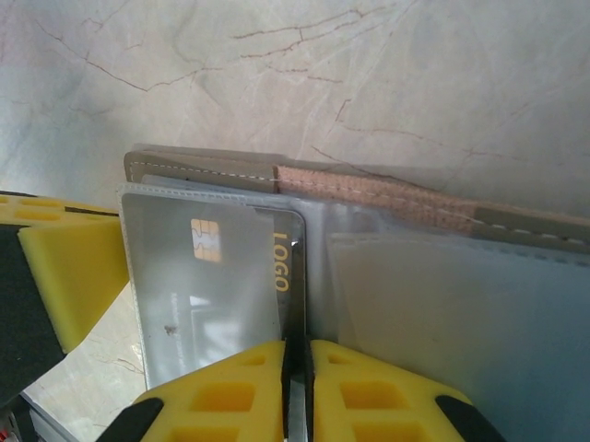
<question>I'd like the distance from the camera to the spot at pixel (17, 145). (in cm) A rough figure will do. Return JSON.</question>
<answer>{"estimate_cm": 16}</answer>
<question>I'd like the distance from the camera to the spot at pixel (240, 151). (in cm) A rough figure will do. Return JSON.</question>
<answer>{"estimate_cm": 9}</answer>
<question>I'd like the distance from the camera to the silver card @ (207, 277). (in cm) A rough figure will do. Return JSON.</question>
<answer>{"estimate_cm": 10}</answer>
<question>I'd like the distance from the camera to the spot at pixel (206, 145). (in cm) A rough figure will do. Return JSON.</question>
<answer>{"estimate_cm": 10}</answer>
